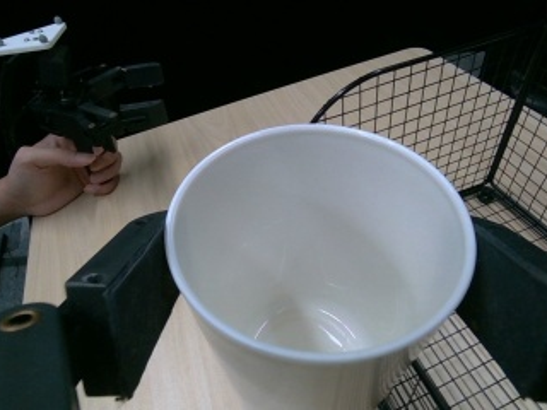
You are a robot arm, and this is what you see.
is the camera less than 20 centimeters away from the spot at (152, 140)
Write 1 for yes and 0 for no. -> 0
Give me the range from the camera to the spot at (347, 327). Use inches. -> 5.4 inches
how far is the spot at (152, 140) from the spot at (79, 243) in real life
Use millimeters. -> 177 millimeters
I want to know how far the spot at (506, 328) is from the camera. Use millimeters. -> 73 millimeters
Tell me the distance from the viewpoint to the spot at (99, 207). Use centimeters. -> 42.7 centimeters
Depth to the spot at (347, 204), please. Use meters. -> 0.111 meters
